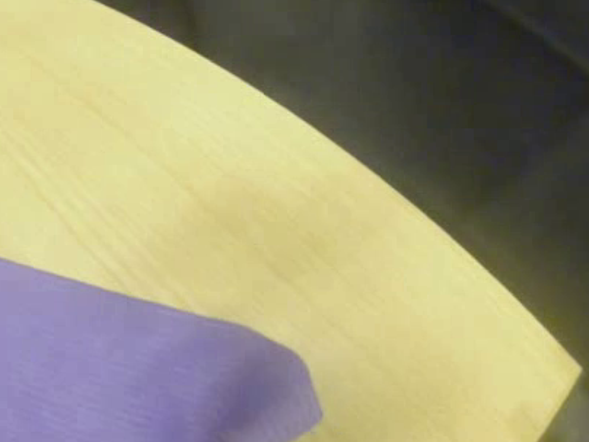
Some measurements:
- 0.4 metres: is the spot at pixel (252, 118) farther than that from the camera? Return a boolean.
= False
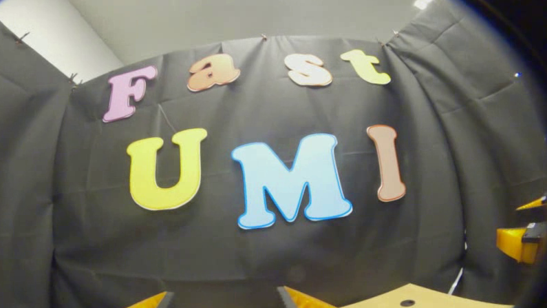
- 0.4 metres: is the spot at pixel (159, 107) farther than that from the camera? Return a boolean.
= True
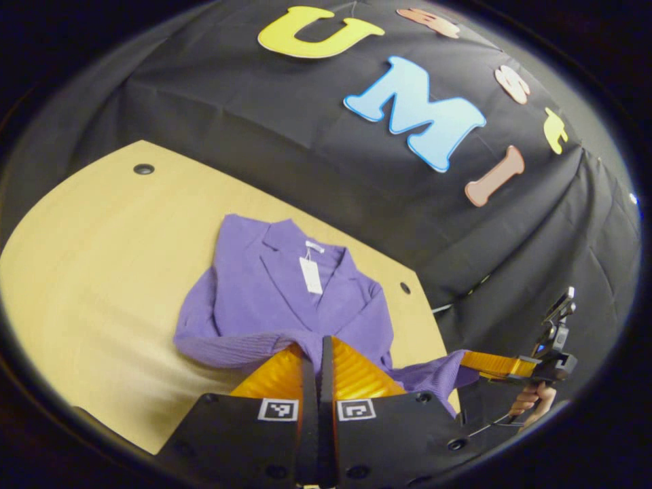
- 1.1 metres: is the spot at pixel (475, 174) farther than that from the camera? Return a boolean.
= False
